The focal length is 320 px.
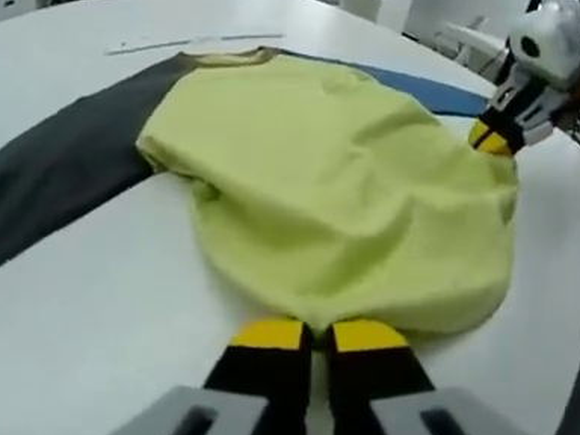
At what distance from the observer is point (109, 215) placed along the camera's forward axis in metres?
0.173

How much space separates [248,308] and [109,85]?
282 millimetres

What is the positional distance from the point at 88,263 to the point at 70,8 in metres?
0.838

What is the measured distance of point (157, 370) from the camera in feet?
0.397

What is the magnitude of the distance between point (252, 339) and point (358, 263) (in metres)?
0.081

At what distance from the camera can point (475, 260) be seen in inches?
6.67

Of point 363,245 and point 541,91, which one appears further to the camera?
point 541,91

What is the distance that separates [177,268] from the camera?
0.160 metres

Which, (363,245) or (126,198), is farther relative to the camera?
(126,198)

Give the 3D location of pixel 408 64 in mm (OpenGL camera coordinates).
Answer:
(222, 286, -520)

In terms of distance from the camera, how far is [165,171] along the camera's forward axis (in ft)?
0.681

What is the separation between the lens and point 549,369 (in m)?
0.136

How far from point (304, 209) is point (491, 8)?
5.213m

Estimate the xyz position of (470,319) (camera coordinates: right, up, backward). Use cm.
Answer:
(10.2, -6.2, -15.6)

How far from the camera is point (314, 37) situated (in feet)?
1.715

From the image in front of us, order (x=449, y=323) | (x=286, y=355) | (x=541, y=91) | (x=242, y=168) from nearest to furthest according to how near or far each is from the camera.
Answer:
1. (x=286, y=355)
2. (x=449, y=323)
3. (x=242, y=168)
4. (x=541, y=91)

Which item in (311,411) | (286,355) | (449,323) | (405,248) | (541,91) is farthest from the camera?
(541,91)

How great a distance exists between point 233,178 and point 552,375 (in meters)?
0.242

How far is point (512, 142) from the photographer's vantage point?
0.237 metres

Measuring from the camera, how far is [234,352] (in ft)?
0.297

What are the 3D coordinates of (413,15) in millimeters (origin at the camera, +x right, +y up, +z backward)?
(2020, 3316, -4224)

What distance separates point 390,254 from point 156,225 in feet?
0.440
